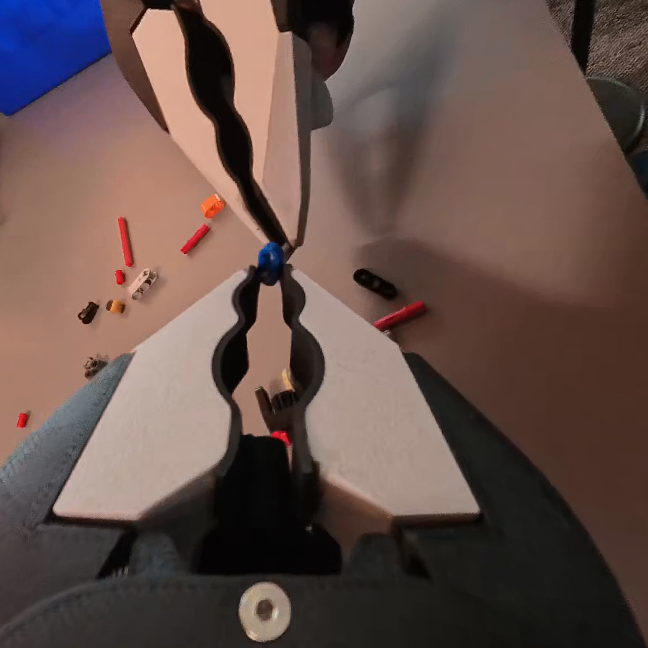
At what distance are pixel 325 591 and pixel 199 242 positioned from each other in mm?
248

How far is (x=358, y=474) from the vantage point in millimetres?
71

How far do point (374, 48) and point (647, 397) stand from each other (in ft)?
0.750

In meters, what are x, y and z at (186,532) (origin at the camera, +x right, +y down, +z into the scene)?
(-0.023, 0.034, 0.069)

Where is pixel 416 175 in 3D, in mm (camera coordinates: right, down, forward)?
(45, -75, 221)

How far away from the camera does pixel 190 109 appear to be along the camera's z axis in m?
0.148

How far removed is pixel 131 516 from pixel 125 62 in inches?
6.84

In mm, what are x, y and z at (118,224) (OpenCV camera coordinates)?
(-162, -78, 312)

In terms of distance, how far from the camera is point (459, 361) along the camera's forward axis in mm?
186

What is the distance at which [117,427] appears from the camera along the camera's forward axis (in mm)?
73

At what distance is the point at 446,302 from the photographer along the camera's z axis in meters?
0.196

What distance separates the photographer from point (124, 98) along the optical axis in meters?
0.367

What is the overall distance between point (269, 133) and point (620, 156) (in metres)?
0.145

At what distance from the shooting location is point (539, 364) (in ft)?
0.573

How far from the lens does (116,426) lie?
7.3 centimetres

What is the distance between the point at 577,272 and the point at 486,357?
4.7cm

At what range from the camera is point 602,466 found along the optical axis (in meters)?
0.159
